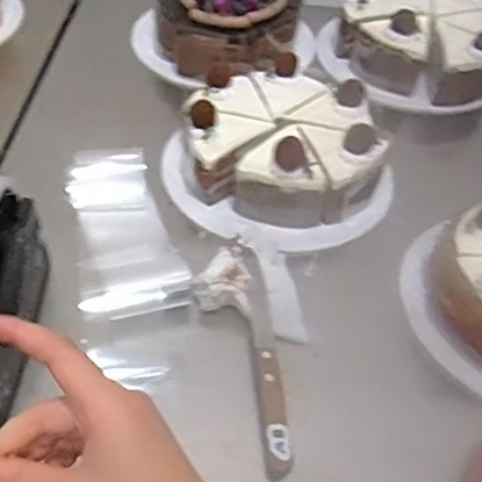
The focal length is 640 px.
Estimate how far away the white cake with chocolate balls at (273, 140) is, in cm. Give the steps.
Edges: (185, 147), (388, 147)
Real size ≈ 18.6 cm
Apparent size = 388 − 185 = 203 px
Depth = focal length × real size ÷ apparent size = 640 × 18.6 ÷ 203 = 58.6 cm
